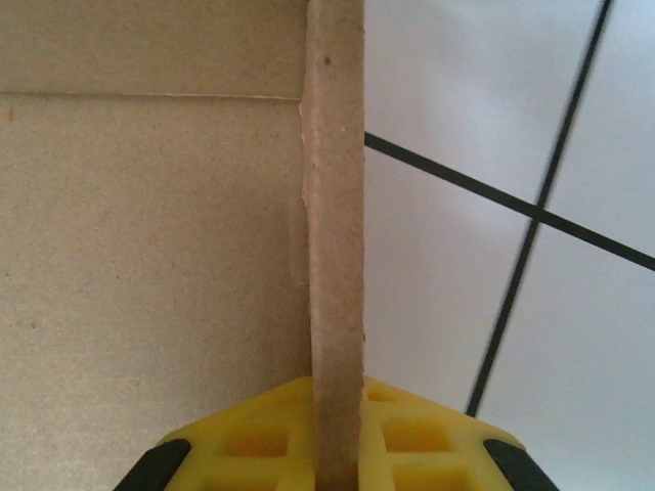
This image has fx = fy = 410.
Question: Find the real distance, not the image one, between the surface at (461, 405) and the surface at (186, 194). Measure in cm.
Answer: Straight line: 9.6 centimeters.

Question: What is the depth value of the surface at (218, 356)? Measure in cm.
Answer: I'd estimate 10.6 centimeters.

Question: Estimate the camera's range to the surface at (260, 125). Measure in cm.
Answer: 10.9 centimeters.

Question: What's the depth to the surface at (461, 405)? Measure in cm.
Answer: Depth: 11.6 centimeters.

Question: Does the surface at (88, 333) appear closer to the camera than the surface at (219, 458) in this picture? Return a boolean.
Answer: False

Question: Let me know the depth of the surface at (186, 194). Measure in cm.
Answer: It's roughly 10.6 centimeters from the lens.

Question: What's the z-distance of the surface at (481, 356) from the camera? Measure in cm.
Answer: Close to 11.7 centimeters.

